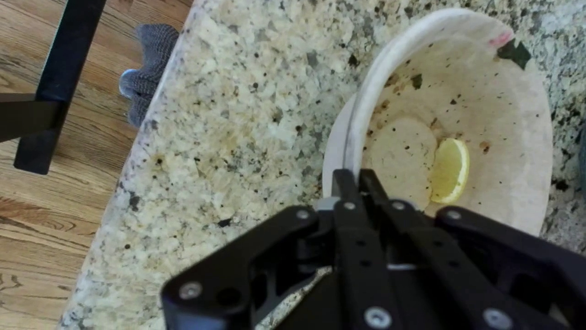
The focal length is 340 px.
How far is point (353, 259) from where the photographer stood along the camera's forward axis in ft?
0.296

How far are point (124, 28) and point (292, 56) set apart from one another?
1.003 m

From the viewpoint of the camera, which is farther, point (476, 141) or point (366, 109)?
point (476, 141)

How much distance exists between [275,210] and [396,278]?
0.197m

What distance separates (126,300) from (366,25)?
0.951 ft

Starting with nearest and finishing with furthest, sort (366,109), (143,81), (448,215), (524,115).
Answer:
(448,215) → (366,109) → (524,115) → (143,81)

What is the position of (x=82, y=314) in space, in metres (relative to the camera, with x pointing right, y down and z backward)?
(-0.156, 0.109, -0.247)

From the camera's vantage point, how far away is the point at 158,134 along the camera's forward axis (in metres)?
0.243

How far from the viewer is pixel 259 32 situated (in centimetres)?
25.4

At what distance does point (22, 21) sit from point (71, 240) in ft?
2.185

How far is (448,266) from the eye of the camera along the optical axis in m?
0.088

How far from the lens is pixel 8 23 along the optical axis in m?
0.936

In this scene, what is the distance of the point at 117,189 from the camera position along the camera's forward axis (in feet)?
0.813

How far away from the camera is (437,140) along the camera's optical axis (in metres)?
0.271

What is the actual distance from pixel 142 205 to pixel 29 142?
0.939 m

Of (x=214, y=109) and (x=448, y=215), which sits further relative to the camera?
(x=214, y=109)

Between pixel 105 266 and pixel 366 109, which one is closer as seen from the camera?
pixel 366 109

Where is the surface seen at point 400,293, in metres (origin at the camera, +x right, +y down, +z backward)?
(0.027, 0.033, -0.086)

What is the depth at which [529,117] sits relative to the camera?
232 millimetres

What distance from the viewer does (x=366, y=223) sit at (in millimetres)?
114

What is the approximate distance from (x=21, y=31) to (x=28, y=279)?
0.755 m

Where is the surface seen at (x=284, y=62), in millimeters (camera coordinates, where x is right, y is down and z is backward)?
(-8, -81, -264)

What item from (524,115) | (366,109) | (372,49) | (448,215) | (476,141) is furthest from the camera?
(372,49)
